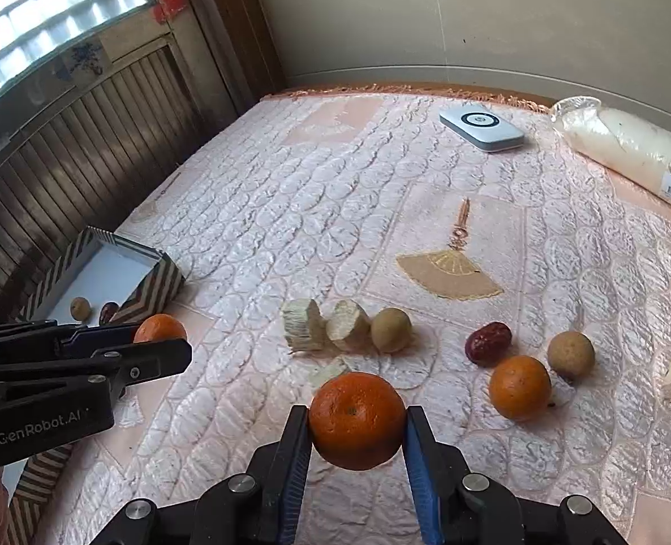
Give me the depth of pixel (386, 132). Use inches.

Somewhere near 15 in.

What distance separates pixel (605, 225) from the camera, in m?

The camera is 0.22 m from pixel (605, 225).

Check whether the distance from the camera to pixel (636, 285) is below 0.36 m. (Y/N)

Y.

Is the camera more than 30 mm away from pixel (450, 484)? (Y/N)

Y.

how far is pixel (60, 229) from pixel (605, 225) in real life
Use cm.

It comes to 69 cm.

